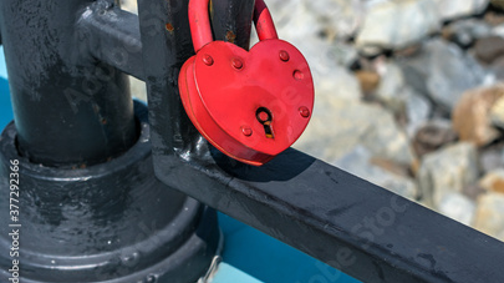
(1) Determine the physical width of the pebble near column 443, row 72. No need to be exact.
Solution: In reality, the pebble near column 443, row 72 is 0.1 meters wide.
